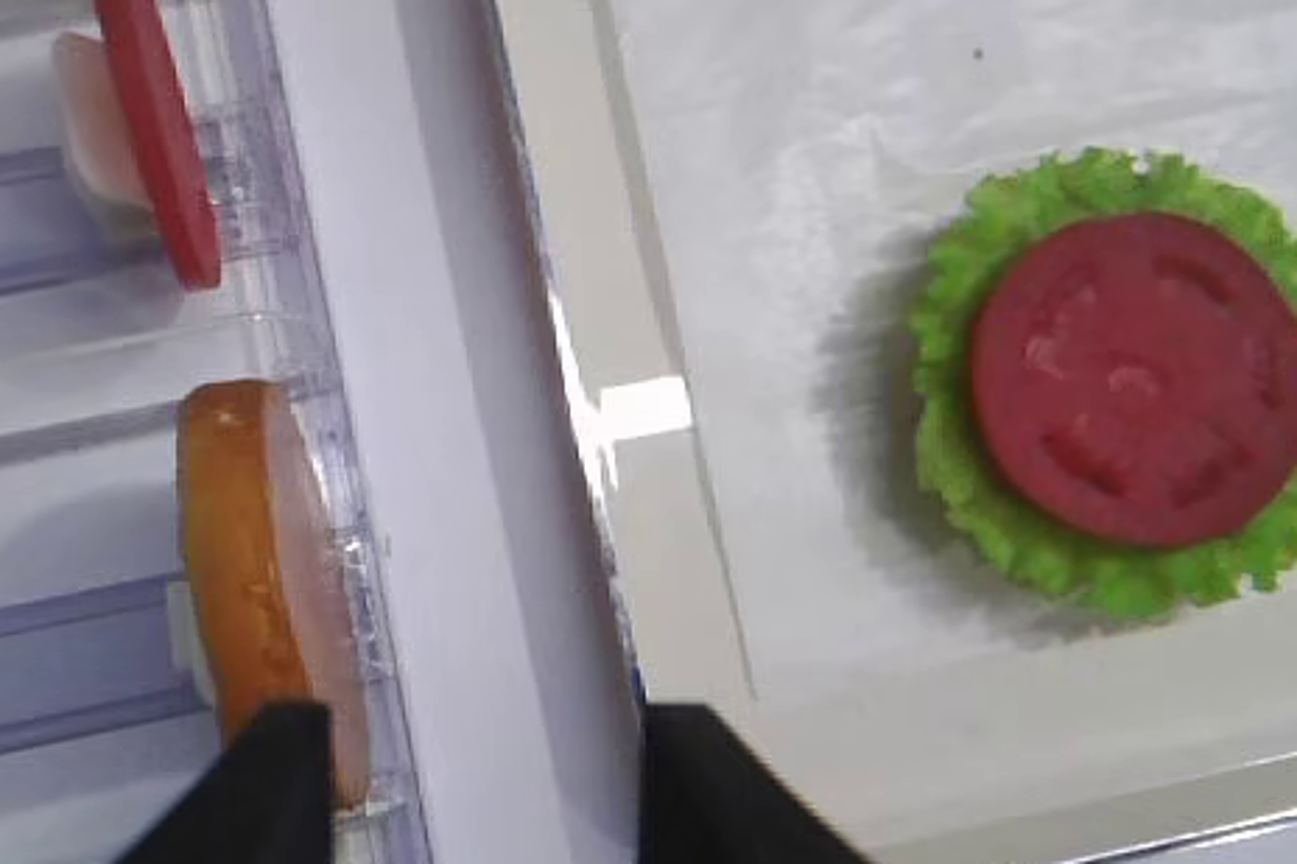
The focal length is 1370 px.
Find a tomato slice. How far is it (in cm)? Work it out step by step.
Location: (1141, 359)
Edge pixels: (1020, 260), (1265, 505)
Apparent size = sqrt((1265 - 1020)^2 + (505 - 260)^2) = 346 px
Physical size ≈ 8.0 cm
Depth = focal length * physical size / apparent size = 1370 * 8.0 / 346 = 31.7 cm
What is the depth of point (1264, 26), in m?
0.366
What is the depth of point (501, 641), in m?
0.346
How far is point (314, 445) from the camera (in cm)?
34.7
